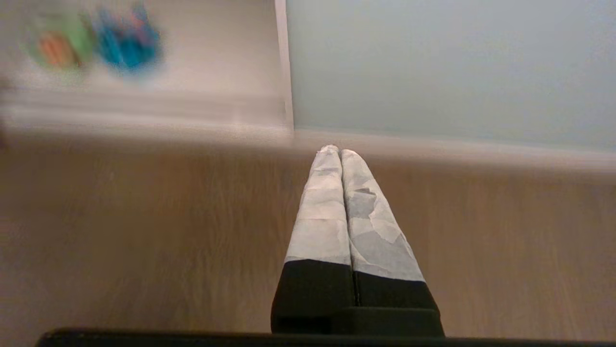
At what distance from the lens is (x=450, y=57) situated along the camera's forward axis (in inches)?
19.48

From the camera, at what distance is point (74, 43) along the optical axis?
2.528ft

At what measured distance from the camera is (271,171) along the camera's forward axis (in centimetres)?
78.5

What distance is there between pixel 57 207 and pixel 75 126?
0.204 m

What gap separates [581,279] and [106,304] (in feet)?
3.487

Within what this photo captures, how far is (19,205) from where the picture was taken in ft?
2.386

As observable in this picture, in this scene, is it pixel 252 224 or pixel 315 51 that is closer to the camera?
pixel 315 51

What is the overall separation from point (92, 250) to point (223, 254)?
293 mm

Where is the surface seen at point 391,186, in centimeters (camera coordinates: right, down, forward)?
(20.4, 2.9, 77.7)

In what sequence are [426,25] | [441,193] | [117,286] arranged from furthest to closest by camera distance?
[441,193] → [117,286] → [426,25]

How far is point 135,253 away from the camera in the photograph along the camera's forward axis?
2.267ft

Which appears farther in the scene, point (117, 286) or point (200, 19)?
point (200, 19)

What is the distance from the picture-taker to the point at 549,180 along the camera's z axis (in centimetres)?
80.6

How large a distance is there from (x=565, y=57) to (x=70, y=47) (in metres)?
1.051

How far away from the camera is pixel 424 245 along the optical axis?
724 millimetres

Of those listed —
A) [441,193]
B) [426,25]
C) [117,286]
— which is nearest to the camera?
[426,25]

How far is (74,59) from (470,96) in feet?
3.013

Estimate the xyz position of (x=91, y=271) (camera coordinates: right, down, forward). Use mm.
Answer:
(-479, 210, 672)

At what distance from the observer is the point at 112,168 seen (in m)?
0.776

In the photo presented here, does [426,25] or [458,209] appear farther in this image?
[458,209]

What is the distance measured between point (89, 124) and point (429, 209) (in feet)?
2.836

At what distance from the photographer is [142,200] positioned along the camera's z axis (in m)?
0.742

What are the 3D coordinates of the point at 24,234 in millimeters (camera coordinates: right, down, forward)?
(-651, 136, 698)
